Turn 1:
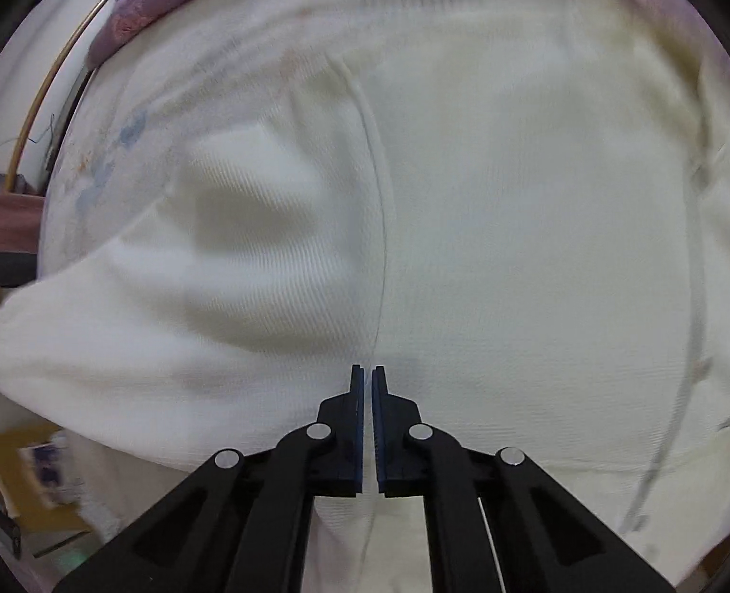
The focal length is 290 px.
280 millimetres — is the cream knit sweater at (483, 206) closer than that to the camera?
Yes
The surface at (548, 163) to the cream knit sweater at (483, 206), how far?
51 millimetres
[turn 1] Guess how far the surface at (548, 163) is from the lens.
131 millimetres
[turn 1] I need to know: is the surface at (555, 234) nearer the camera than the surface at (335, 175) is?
Yes
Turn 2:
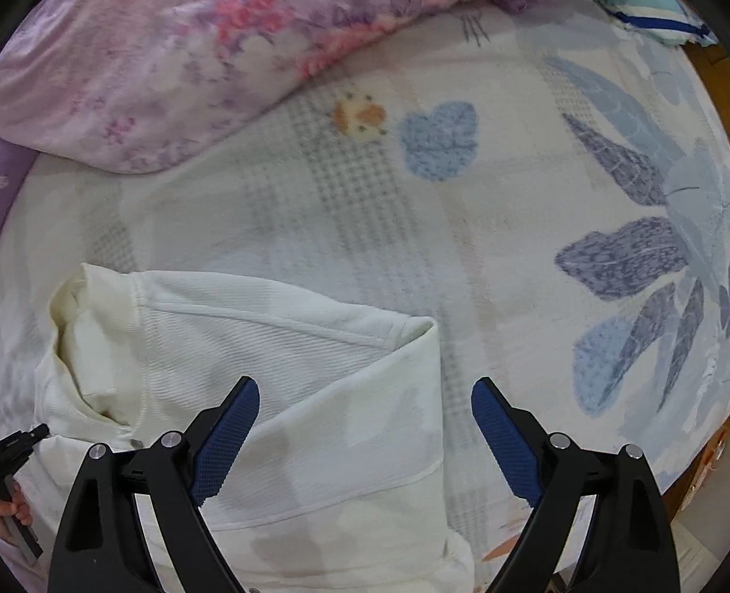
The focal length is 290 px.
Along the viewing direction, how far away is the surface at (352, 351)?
198 millimetres
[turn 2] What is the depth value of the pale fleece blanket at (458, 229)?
201 millimetres
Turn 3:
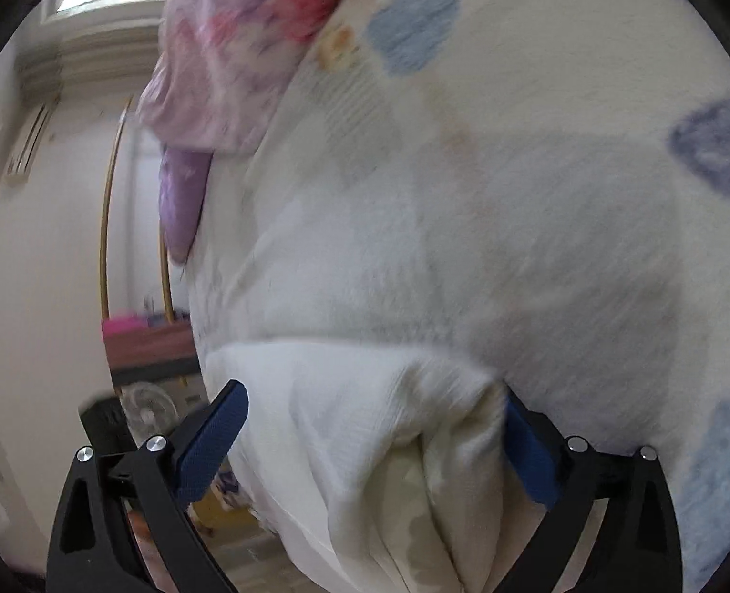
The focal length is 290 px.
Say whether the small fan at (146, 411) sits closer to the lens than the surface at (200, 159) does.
No
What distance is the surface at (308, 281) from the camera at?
195 millimetres
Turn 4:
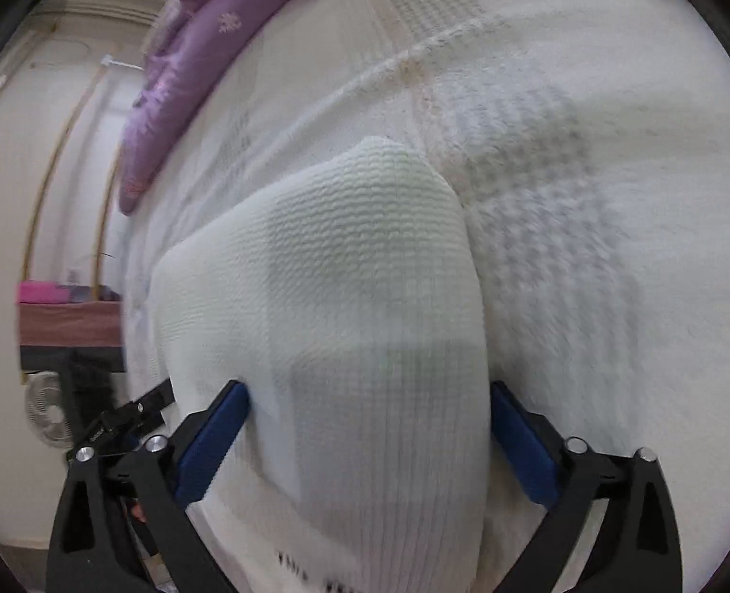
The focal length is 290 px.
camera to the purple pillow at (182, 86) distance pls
336 millimetres
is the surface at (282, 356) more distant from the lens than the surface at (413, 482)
Yes
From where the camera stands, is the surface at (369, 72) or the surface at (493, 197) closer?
The surface at (493, 197)
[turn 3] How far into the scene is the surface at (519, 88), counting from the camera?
74 millimetres
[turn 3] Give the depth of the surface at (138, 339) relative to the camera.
1352 millimetres
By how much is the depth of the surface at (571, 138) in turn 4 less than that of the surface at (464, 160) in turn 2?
108 millimetres
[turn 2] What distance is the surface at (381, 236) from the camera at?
200 millimetres
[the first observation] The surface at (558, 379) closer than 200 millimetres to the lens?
Yes
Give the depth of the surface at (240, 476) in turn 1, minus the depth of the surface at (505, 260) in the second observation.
-140 millimetres
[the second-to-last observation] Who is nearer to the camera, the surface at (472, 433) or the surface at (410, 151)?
The surface at (472, 433)
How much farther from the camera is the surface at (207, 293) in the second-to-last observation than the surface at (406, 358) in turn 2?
495 millimetres
